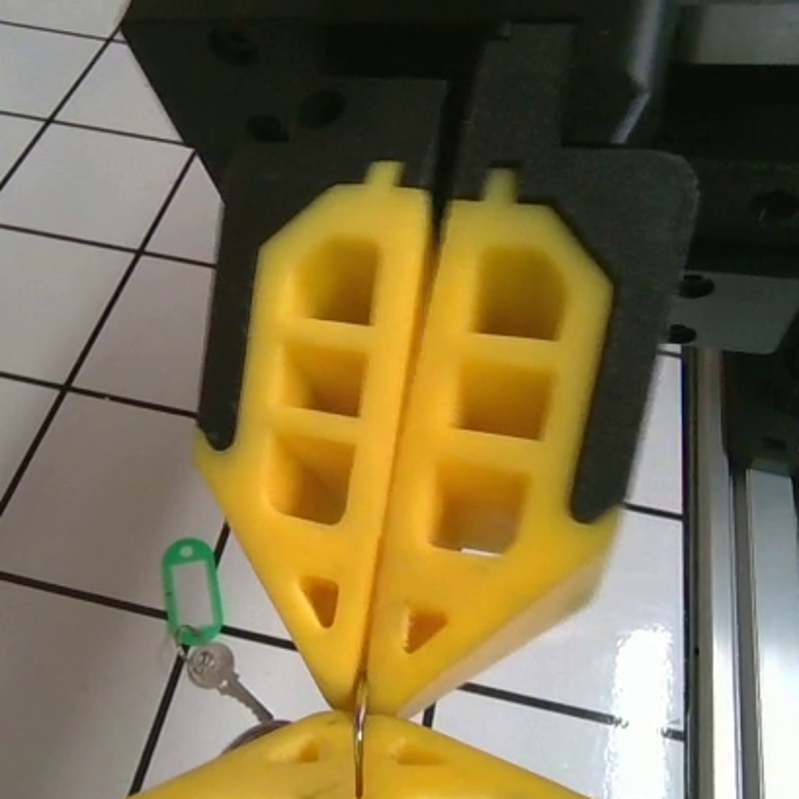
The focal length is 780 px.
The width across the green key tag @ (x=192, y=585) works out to 0.8 in.
